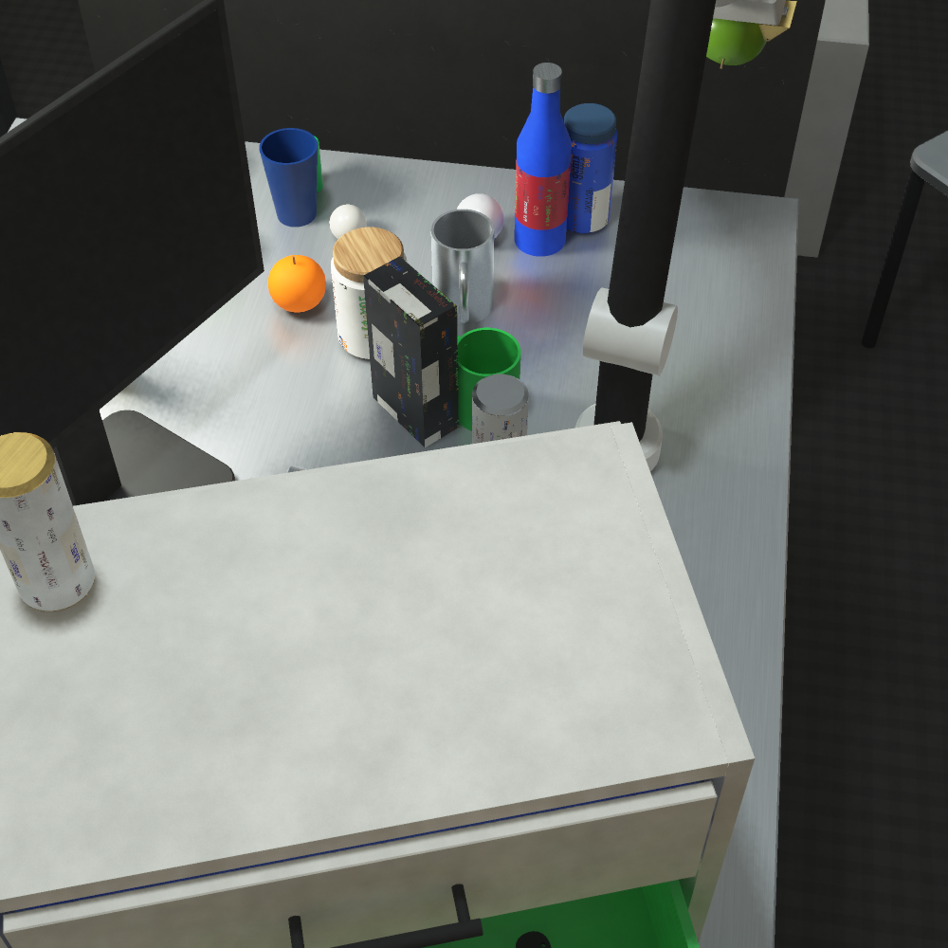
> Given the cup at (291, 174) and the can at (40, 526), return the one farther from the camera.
cup
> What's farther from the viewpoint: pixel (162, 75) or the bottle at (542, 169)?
bottle at (542, 169)
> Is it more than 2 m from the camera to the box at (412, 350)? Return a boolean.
false
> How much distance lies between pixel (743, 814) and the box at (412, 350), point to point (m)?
0.53
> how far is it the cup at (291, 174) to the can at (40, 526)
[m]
0.81
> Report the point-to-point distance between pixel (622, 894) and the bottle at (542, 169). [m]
0.79
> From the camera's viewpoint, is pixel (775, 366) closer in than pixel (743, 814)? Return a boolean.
false
